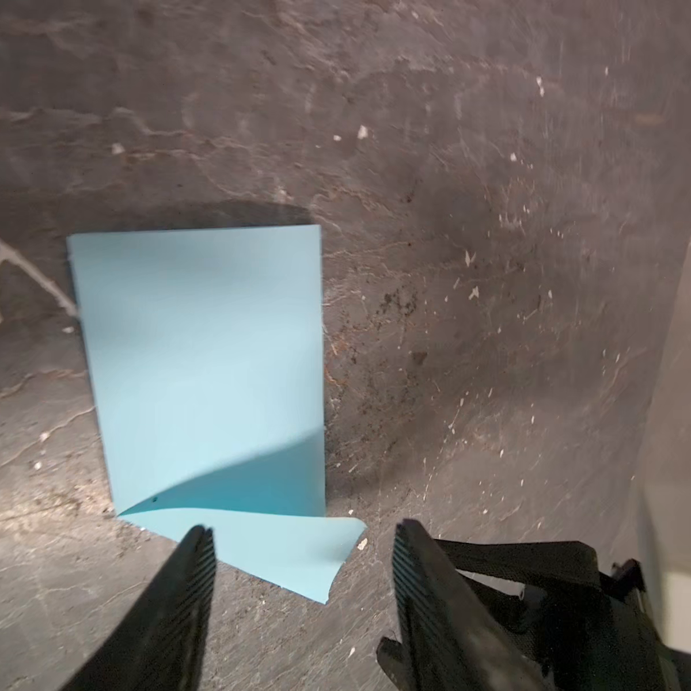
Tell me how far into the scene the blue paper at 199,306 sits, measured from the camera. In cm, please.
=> 15.5
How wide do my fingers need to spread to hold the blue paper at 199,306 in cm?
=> 10.0
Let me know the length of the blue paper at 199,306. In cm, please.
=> 15.2
